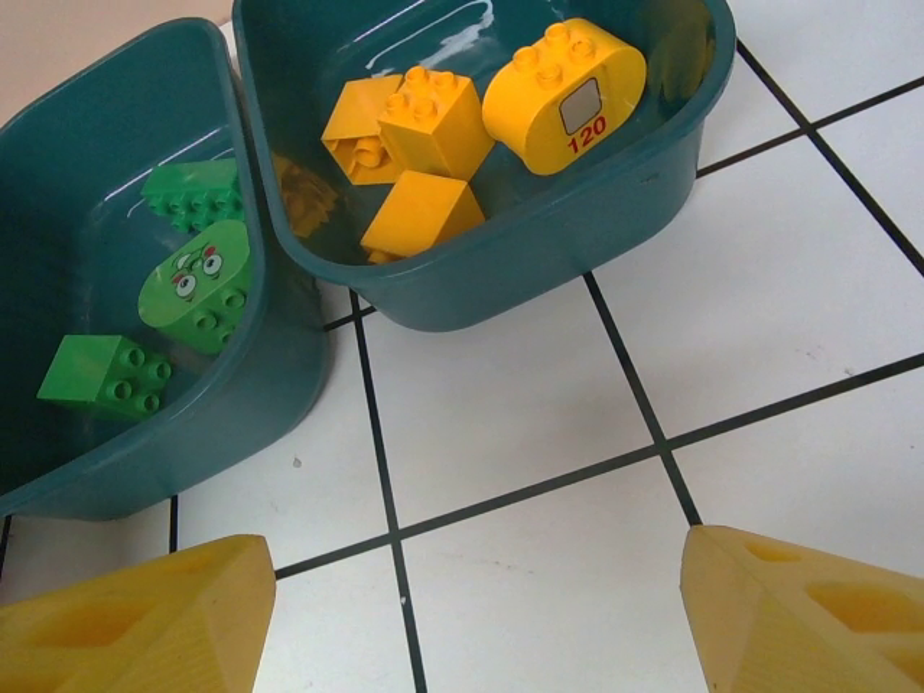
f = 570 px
Horizontally in the photo, is the path from the square yellow brick at (351,137) to the green brick at (107,376) to the right or to the left?
(1) right
(2) left
Answer: 2
If we drive the gripper forward 34 cm, do the fingertips go past the point where they'd be even with the square yellow brick at (351,137)?
(1) No
(2) Yes
Answer: 2
Considering only down and up in the image, which one backs the gripper off from the square yellow brick at (351,137)?
(1) up
(2) down
Answer: 2
quick one: in the image, would the green brick at (107,376) go down or up to get to the square yellow brick at (351,137)?
(1) down
(2) up
Answer: 2
Is advancing the gripper 30 cm too little to take its fingertips up to the green brick at (107,376)?
(1) Yes
(2) No
Answer: 2
